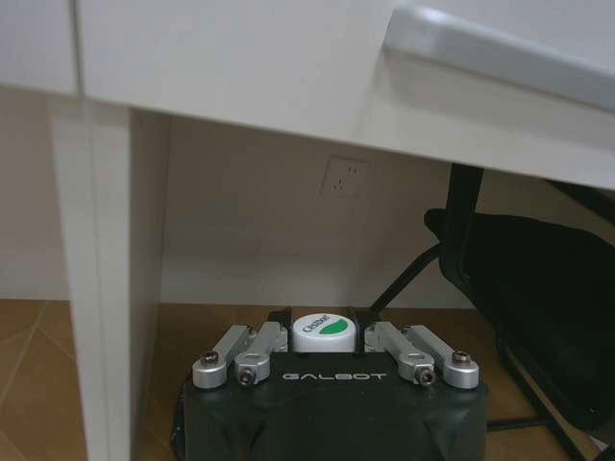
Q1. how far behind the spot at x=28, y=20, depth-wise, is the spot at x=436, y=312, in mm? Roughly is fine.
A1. 957 mm more distance.

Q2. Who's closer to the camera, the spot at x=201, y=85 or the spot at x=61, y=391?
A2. The spot at x=201, y=85 is closer.

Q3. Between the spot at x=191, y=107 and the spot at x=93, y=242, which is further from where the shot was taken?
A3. Looks like the spot at x=93, y=242.

